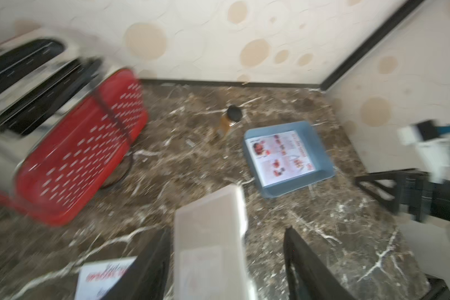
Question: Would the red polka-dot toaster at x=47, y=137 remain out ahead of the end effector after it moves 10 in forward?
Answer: no

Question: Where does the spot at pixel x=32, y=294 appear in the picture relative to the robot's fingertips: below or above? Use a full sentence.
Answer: The spot at pixel x=32, y=294 appears below the robot's fingertips in the picture.

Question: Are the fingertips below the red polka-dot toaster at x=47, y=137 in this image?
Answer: Yes.

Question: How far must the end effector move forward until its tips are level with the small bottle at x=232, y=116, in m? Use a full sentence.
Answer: Along where the gripper points, the separation between its tips and the small bottle at x=232, y=116 is 0.363 m.

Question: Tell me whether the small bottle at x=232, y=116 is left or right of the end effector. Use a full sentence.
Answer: Compared with the jaws, the small bottle at x=232, y=116 is off to the right.

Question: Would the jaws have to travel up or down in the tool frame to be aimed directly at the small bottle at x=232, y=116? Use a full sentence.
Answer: In the gripper frame, pointing straight at the small bottle at x=232, y=116 requires the gripper to move down.

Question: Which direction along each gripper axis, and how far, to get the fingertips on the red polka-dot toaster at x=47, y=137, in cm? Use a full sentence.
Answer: Measured from the fingertips in the tool frame, the red polka-dot toaster at x=47, y=137 lies 22.2 cm to the left, 2.1 cm down and 14.3 cm forward.

